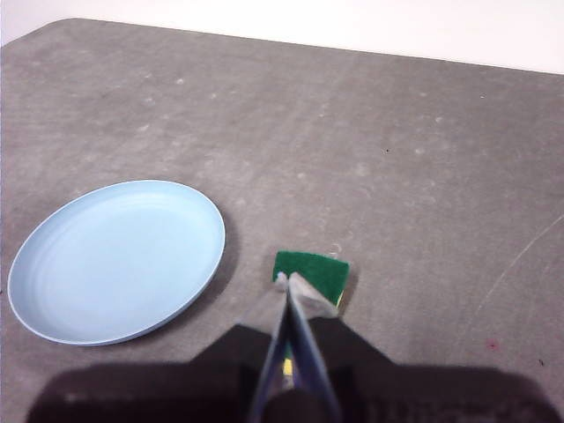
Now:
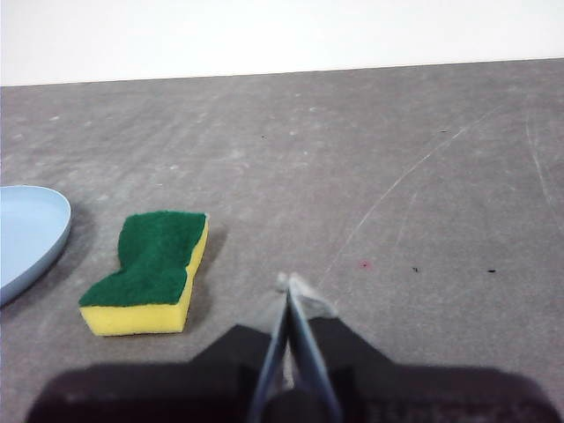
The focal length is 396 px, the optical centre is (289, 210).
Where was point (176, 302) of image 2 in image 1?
hidden
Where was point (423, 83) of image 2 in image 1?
[563, 104]
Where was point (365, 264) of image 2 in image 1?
[493, 345]
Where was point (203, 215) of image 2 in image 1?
[345, 264]
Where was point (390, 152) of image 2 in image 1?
[523, 202]
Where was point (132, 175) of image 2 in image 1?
[264, 178]
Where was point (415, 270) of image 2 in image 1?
[541, 363]
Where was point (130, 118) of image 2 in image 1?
[253, 96]
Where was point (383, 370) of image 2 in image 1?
on the gripper
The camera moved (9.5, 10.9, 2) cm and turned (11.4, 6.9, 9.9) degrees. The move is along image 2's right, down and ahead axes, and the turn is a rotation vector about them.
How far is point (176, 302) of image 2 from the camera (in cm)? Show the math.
Match in image 1: hidden, so can't triangulate
Estimated depth ≈ 24.7 cm
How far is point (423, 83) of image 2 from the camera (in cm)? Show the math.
Match in image 1: (563, 104)
Lens distortion: small
With the camera's turn undone = (563, 104) rotated by (-11.4, -6.9, -9.9) degrees = (476, 153)
Parallax in y = 153 - 83 = 70 px
Pixels from centre = 153 - 210 = -57 px
Depth = (focal length × move down - pixels from centre × move ahead) / parallax = (396 × 10.9 - (-57) × 2) / 70 = (4316.4 - (-114)) / 70 = 4430.4 / 70 = 63.3 cm
